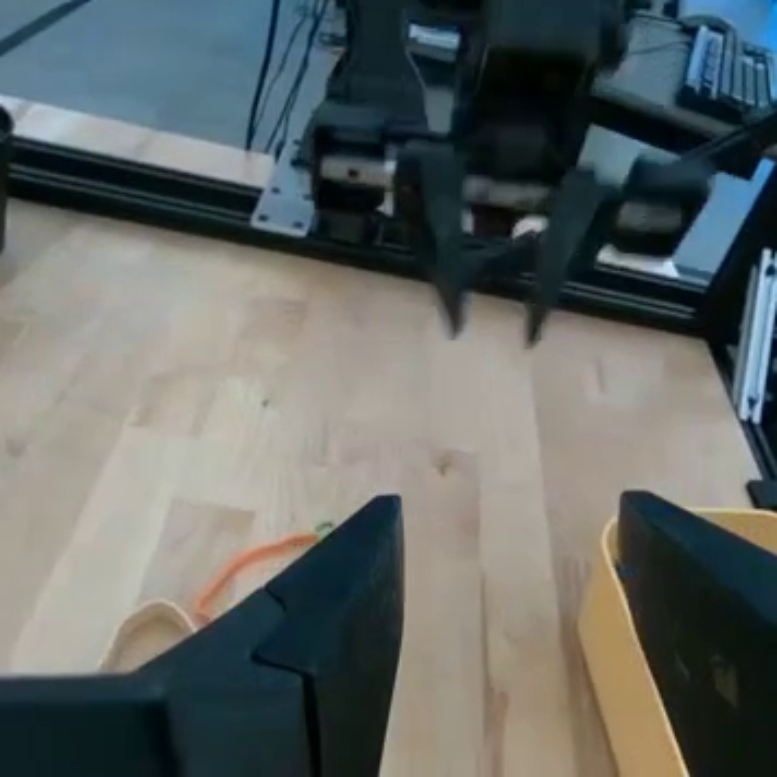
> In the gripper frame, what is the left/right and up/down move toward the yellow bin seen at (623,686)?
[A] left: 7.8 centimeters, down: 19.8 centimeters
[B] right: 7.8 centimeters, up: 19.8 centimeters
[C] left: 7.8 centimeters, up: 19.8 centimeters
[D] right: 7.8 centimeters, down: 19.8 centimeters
[D]
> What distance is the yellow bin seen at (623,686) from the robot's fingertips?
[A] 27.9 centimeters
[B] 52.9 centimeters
[A]
